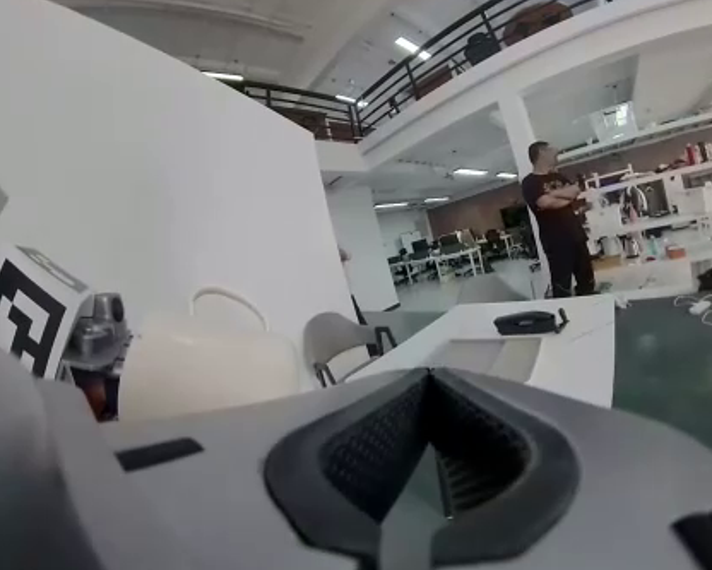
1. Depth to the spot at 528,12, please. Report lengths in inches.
Its depth is about 58.1 in.
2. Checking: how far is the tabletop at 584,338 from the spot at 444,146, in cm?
427.9 cm or so.
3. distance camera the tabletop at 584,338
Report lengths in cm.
Looks like 51.5 cm.
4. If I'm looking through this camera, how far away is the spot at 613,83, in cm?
Close to 160.2 cm.
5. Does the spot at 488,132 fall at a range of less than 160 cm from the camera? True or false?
false
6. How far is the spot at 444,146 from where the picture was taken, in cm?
Maybe 384.4 cm.
